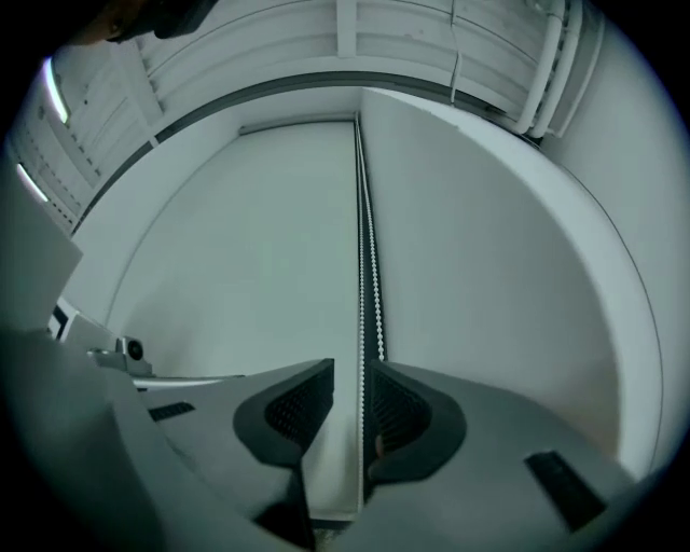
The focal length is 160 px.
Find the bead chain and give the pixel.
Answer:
(360,292)

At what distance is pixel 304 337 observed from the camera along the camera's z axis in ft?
0.720

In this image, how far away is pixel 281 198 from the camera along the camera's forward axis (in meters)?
0.365

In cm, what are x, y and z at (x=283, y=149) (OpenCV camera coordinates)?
(-25.3, -51.4, 53.3)

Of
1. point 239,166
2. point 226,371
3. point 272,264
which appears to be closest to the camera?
point 226,371

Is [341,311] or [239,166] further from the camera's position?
[239,166]

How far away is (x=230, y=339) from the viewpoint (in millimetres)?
211

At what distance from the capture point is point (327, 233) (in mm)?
313

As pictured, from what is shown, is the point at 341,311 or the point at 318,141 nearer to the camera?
the point at 341,311

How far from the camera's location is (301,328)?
226 millimetres

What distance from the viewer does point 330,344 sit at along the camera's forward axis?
21.7 cm

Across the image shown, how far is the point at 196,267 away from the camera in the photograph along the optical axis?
26.9 centimetres

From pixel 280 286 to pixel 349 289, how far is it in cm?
11.3

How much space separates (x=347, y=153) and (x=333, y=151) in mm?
55

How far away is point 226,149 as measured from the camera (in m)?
0.592

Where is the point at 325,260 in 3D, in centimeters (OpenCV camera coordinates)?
(-3.6, -2.9, 28.2)

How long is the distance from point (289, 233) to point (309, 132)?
2.368 feet

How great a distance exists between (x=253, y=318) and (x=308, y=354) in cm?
10.3
